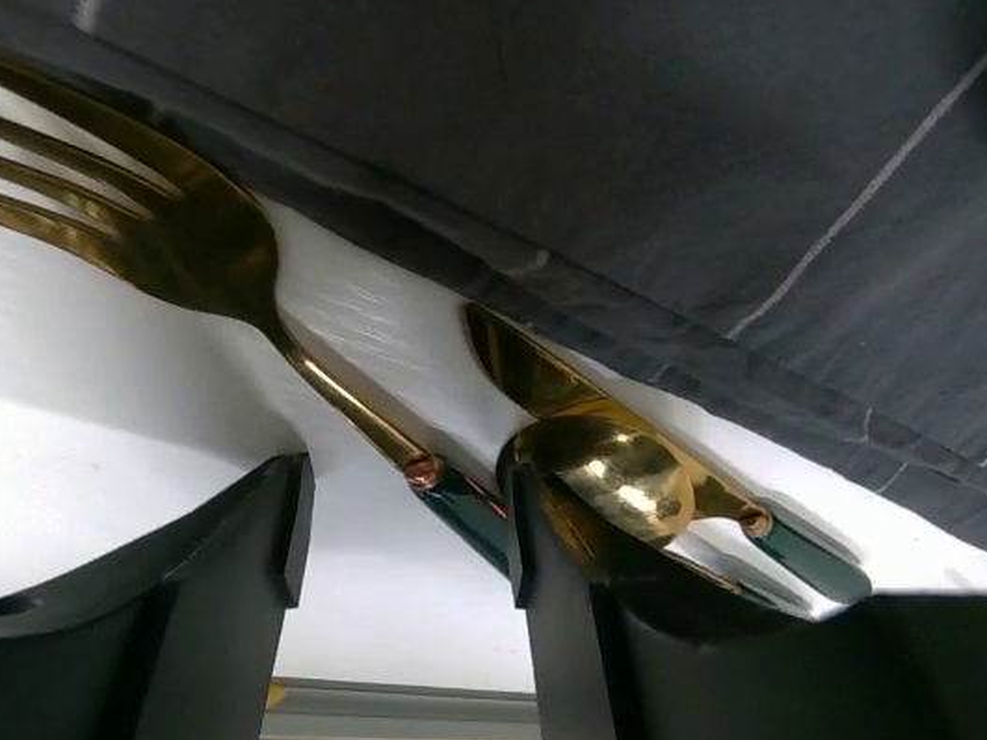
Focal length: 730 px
gap fingertips the fork at x=183, y=237 - 68 mm
hand lateral shift for the dark grey cloth placemat at x=727, y=164 - 46 mm right
